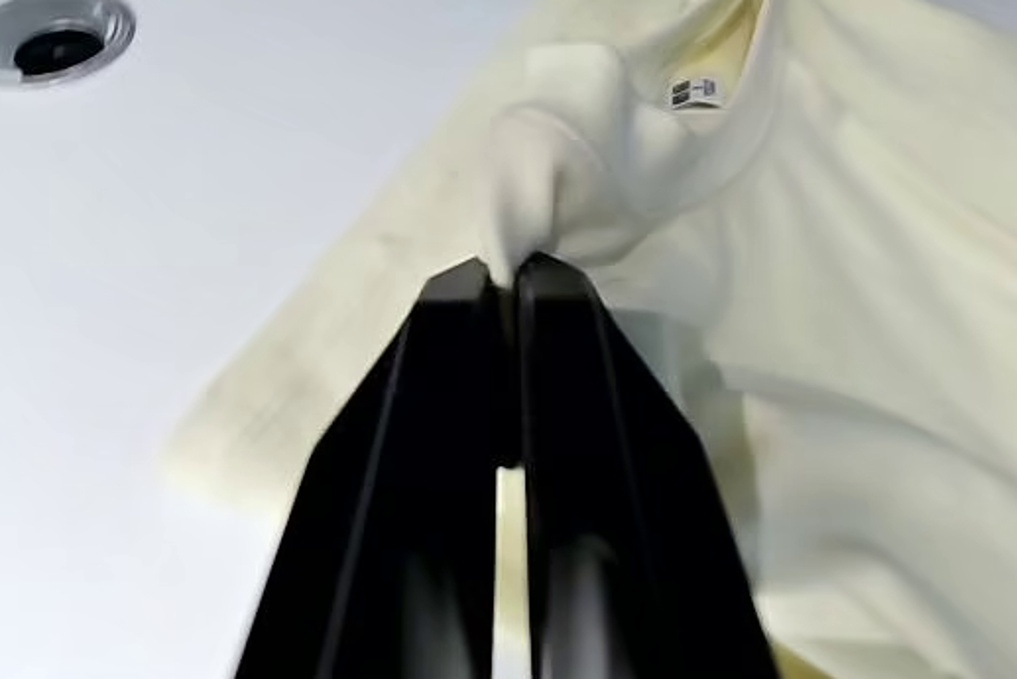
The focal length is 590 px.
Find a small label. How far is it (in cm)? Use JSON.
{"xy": [699, 91], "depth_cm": 20.2}
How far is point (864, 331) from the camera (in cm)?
18.5
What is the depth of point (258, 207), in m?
0.20
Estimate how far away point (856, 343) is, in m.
0.18
